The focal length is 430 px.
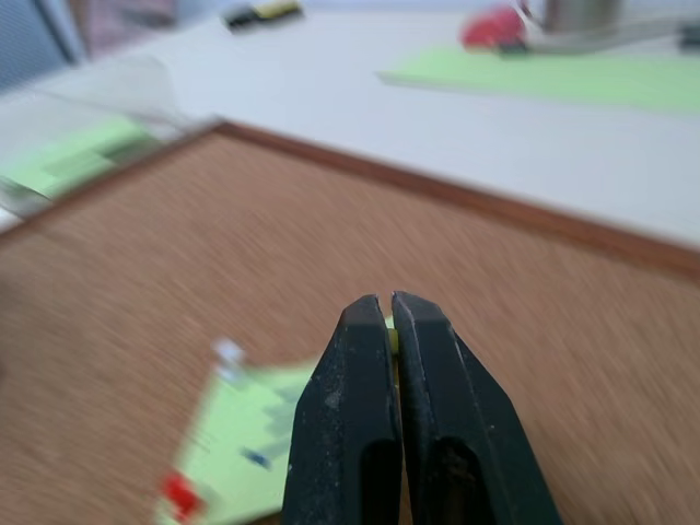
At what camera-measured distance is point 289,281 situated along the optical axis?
180 mm

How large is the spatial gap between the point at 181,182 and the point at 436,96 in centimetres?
21.1

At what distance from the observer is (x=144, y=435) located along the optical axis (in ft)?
0.441

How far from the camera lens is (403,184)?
0.740 feet

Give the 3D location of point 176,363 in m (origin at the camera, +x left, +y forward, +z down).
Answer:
(0.060, 0.155, 0.037)

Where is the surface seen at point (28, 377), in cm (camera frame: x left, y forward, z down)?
(11.7, 15.9, 4.3)

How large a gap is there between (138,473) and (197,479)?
0.019 m

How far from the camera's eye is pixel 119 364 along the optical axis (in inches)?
6.21

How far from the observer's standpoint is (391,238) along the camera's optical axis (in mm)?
194

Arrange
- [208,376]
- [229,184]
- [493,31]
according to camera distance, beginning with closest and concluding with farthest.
[208,376], [229,184], [493,31]

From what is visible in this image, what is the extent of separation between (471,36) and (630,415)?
417 millimetres

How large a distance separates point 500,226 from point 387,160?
0.338ft

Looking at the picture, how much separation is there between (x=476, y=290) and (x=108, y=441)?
13.5 cm

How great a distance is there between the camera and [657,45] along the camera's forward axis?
0.380 metres

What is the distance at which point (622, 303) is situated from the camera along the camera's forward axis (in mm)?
149

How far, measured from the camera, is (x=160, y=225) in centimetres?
22.9

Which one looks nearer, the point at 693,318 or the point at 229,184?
the point at 693,318

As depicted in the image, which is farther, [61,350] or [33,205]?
[33,205]

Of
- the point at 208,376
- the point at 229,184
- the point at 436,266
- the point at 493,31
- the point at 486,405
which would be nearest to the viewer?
the point at 486,405

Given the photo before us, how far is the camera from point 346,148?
0.954 ft

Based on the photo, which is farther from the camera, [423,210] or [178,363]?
[423,210]

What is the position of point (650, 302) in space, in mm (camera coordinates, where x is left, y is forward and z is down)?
(-106, 148, 14)

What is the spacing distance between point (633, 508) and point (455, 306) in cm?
7.6
